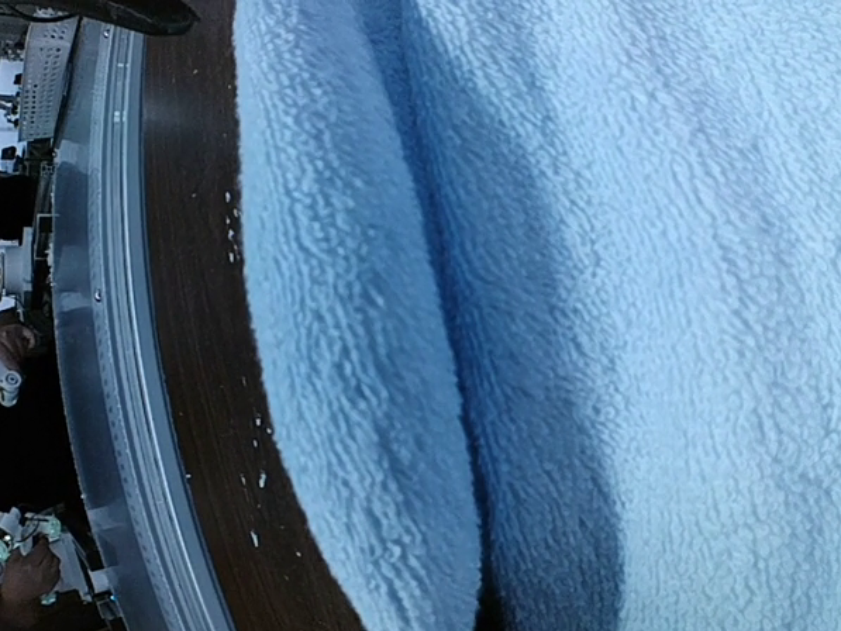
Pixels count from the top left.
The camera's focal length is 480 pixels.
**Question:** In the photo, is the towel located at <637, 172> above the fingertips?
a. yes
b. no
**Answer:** a.

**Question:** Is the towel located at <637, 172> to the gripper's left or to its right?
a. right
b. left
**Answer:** a.

